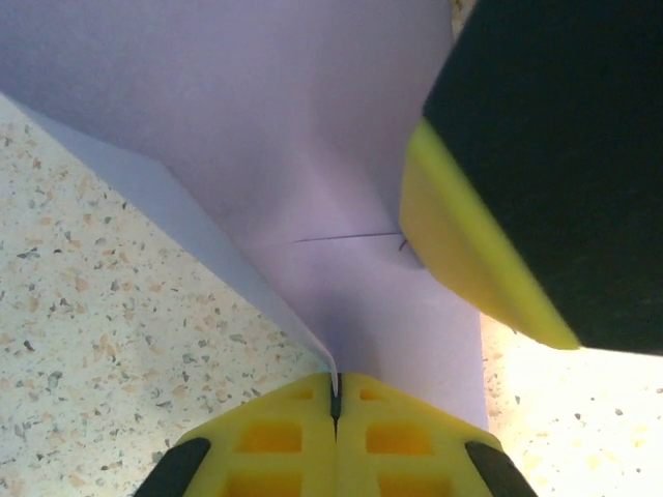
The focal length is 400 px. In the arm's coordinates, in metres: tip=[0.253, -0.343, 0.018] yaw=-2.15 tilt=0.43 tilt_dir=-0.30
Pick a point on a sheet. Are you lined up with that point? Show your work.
Sheet: at (312, 144)
Where the gripper would land: (340, 384)
Gap right in the image ≈ -0.007 m
Gap up in the image ≈ 0.059 m
Image right, in the arm's axes = (cos(yaw), sin(yaw)) = (cos(-2.15), sin(-2.15)) = (-0.547, -0.837)
Image up, in the arm's axes = (-sin(yaw), cos(yaw)) = (0.837, -0.547)
Move = gap right * image right + gap up * image up = -0.007 * (-0.547, -0.837) + 0.059 * (0.837, -0.547) = (0.053, -0.026) m
New position = tip + move = (0.253, -0.343) + (0.053, -0.026) = (0.306, -0.369) m
Distance to move = sqrt(0.053^2 + (-0.026)^2) = 0.059 m
Lined up (within 0.02 m)? 0.059 >= 0.02, so no
